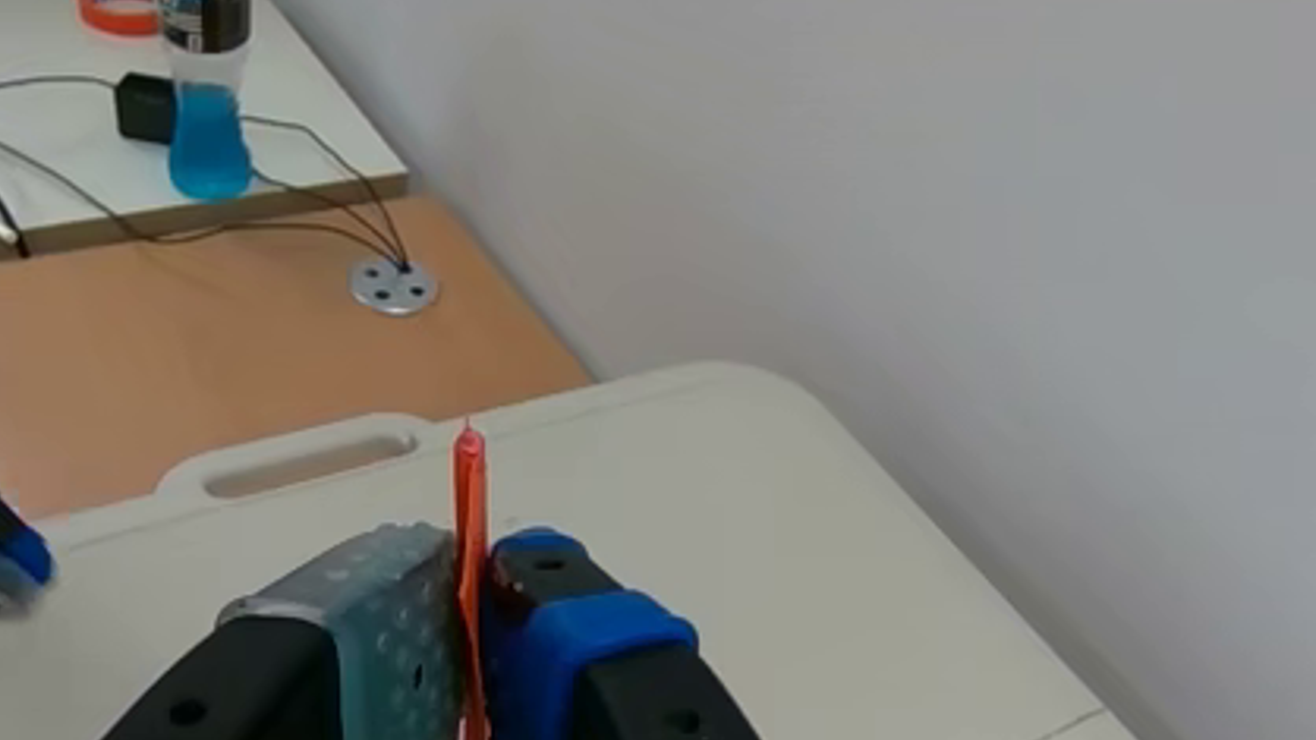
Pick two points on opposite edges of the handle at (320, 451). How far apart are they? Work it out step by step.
Actual size ≈ 13.7 cm
Opposite edges: (158, 492), (433, 423)
Apparent size = √((433 - 158)² + (492 - 423)²) = 284 px
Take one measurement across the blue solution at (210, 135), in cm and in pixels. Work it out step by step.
Actual size ≈ 9.3 cm
Opposite edges: (210, 86), (210, 199)
Apparent size = 199 - 86 = 113 px
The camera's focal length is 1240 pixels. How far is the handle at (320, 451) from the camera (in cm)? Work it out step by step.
Distance from the camera = focal length × actual size / apparent size = 1240 × 13.7 / 284 = 59.8 cm
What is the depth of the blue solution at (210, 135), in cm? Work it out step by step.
Distance from the camera = focal length × actual size / apparent size = 1240 × 9.3 / 113 = 102.1 cm
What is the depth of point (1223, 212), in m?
0.54
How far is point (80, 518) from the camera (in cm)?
53.3
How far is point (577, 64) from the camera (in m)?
0.90
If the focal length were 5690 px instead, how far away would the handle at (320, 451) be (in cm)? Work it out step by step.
Distance from the camera = focal length × actual size / apparent size = 5690 × 13.7 / 284 = 274.5 cm
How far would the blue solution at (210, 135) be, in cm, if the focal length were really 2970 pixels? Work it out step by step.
Distance from the camera = focal length × actual size / apparent size = 2970 × 9.3 / 113 = 244.4 cm
